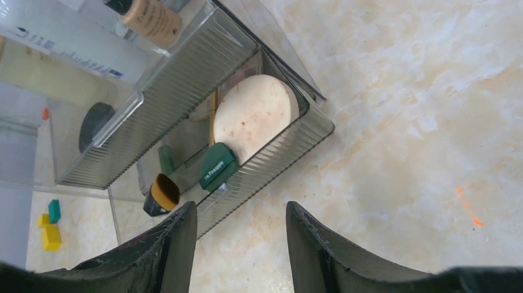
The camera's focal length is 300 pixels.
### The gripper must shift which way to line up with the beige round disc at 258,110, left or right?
Right for the beige round disc at 258,110.

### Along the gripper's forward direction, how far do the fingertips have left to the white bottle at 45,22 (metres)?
I'd say 0.177 m.

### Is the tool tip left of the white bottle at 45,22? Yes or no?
No

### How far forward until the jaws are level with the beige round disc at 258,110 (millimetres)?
130 mm along the approach axis.

